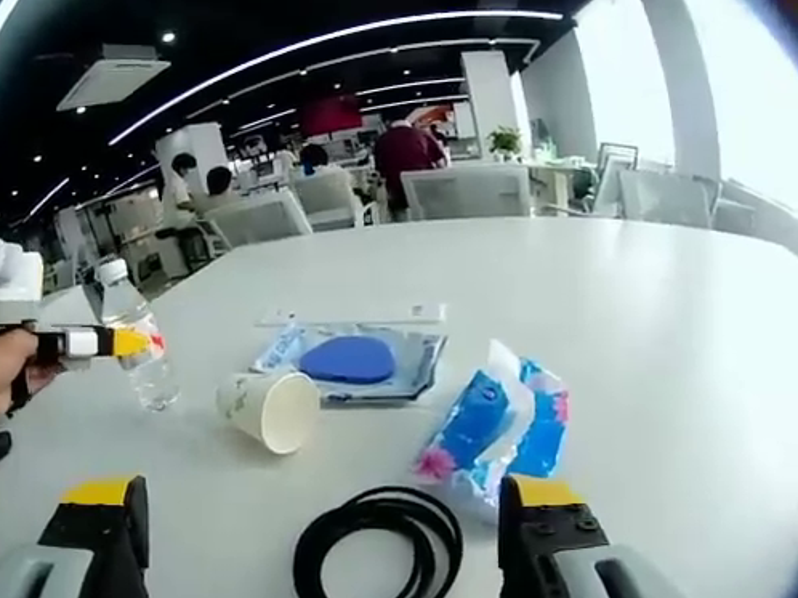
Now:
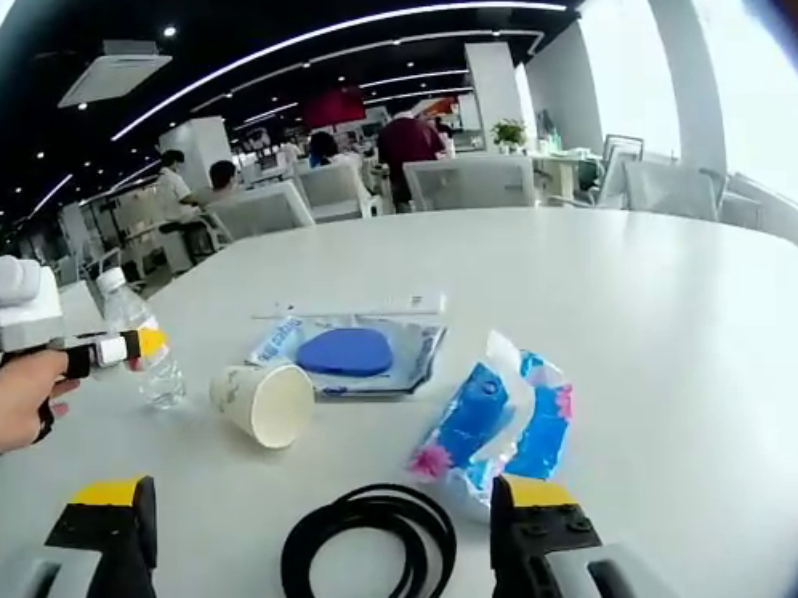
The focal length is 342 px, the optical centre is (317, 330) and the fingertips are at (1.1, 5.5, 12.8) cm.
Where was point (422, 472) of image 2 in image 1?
[427, 474]
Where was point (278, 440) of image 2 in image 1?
[286, 445]
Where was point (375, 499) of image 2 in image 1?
[383, 501]
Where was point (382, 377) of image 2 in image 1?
[384, 384]
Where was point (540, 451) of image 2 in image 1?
[539, 453]
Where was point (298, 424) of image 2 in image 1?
[305, 430]
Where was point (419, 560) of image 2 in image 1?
[426, 559]
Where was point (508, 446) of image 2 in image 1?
[509, 449]
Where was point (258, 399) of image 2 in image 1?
[267, 406]
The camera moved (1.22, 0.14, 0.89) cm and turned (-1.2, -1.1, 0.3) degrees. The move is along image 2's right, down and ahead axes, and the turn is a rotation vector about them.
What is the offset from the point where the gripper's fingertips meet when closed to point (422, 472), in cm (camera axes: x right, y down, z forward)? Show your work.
Match in image 1: (427, 474)
Lens distortion: too large to triangulate
Estimated depth ≈ 21.9 cm
Right of the camera ≈ 7.4 cm
Down from the camera ≈ 10.1 cm
Offset = (right, down, depth) - fingertips = (7.4, 10.1, 21.9) - (1.1, 5.5, 12.8) = (6.3, 4.6, 9.1) cm
Is that point where the fingertips would close? no
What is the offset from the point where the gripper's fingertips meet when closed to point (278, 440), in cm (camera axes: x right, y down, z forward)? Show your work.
Match in image 1: (286, 445)
Lens distortion: too large to triangulate
Estimated depth ≈ 28.6 cm
Right of the camera ≈ -3.4 cm
Down from the camera ≈ 9.6 cm
Offset = (right, down, depth) - fingertips = (-3.4, 9.6, 28.6) - (1.1, 5.5, 12.8) = (-4.5, 4.1, 15.8) cm
Is that point where the fingertips would close? no
